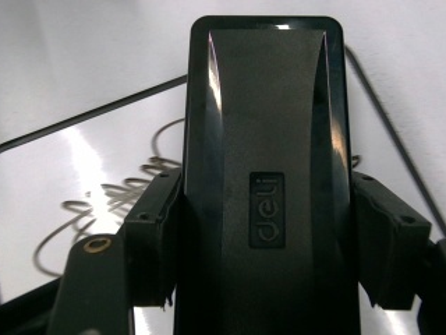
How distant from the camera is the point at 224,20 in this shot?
0.283 ft

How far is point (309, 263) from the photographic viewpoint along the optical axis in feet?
0.238

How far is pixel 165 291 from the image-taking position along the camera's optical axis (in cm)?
6.8

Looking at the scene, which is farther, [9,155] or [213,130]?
[9,155]

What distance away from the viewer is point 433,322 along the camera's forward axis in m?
0.059

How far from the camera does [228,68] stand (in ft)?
0.276

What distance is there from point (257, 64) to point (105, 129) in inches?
2.83

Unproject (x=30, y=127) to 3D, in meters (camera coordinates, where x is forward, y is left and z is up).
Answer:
(0.129, 0.081, 0.017)

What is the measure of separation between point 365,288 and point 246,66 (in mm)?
64

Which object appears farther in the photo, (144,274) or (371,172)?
(371,172)

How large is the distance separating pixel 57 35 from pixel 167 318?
12.9 cm

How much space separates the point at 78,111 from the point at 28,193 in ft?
0.126

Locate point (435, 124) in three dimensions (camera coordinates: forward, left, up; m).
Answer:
(0.123, -0.089, 0.018)

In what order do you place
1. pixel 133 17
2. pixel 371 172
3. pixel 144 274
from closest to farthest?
pixel 144 274 < pixel 371 172 < pixel 133 17

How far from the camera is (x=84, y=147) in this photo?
0.123 meters

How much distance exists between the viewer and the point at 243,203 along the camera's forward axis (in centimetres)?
7.7

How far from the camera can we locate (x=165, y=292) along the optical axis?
0.224 ft
